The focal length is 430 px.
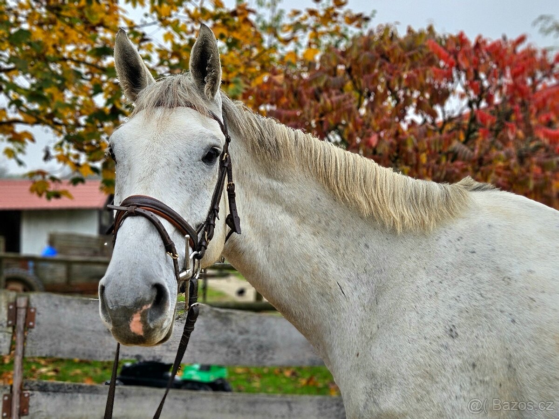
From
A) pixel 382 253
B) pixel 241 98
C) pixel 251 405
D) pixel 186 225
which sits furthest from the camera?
pixel 241 98

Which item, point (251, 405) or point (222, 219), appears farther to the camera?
point (251, 405)

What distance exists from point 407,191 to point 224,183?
0.95 meters

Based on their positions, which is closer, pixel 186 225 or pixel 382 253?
pixel 186 225

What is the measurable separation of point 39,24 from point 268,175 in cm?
438

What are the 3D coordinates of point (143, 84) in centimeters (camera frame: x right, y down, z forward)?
(-69, -64, 219)

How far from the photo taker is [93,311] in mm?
3396

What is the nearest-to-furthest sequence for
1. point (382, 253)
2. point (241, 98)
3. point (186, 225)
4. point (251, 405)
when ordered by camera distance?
point (186, 225) → point (382, 253) → point (251, 405) → point (241, 98)

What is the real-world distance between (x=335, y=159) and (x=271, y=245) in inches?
21.7

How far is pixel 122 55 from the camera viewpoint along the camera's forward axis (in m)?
2.12

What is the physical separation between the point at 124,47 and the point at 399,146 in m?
2.50

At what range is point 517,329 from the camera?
187 centimetres

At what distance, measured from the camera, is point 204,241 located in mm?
1874

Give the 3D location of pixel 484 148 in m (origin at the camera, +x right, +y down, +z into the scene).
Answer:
(1.85, -0.55, 3.88)

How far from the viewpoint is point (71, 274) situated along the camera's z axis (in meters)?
11.6

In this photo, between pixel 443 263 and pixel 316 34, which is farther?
pixel 316 34

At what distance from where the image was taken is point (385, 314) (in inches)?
79.4

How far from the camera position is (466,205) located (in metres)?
2.25

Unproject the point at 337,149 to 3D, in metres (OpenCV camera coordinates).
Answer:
(0.31, -0.32, 2.27)

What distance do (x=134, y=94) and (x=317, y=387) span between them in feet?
17.7

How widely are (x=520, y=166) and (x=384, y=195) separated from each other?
104 inches

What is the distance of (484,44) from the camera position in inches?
163

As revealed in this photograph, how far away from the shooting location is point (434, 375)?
185cm
